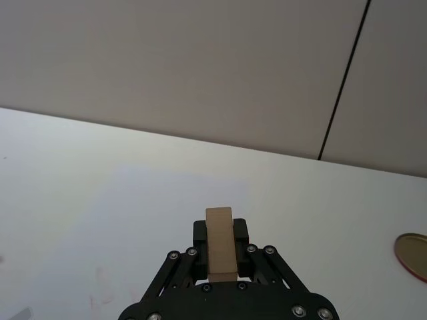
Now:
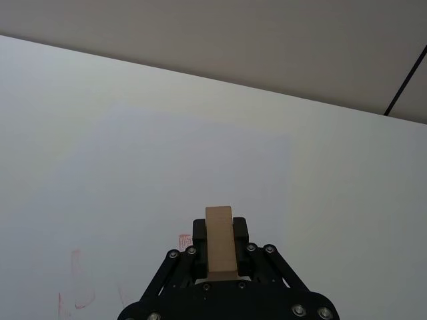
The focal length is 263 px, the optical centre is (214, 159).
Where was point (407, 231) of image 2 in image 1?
[327, 238]
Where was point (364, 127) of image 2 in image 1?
[300, 169]
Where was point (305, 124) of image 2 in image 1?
[258, 169]
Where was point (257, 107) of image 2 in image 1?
[224, 159]
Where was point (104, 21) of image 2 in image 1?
[111, 100]
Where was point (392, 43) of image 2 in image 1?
[311, 112]
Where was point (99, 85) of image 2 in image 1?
[109, 149]
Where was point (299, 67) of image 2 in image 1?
[254, 129]
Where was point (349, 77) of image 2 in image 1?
[289, 134]
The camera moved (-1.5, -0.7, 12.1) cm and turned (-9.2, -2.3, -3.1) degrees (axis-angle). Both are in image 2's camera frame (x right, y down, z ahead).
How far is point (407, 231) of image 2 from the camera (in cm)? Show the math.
Same point in image 1: (327, 238)
Lens distortion: small
With the camera's turn undone = (327, 238) rotated by (9.2, 2.3, 3.1) degrees = (332, 201)
Disparity in x = 332 - 407 = -75 px
Pixels from centre = 332 - 214 = 118 px
Depth = (focal length * move right - pixels from centre * move ahead) / disparity = (263 * (-1.5) - 118 * 12.1) / (-75) = (-394.5 - 1427.8) / (-75) = -1822.3 / (-75) = 24.3 cm
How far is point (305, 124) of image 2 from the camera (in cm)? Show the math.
Same point in image 1: (258, 169)
Lens distortion: small
With the camera's turn undone = (258, 169) rotated by (9.2, 2.3, 3.1) degrees = (270, 129)
Disparity in x = 270 - 305 = -35 px
Pixels from centre = 270 - 214 = 56 px
Depth = (focal length * move right - pixels from centre * move ahead) / disparity = (263 * (-1.5) - 56 * 12.1) / (-35) = (-394.5 - 677.6) / (-35) = -1072.1 / (-35) = 30.6 cm
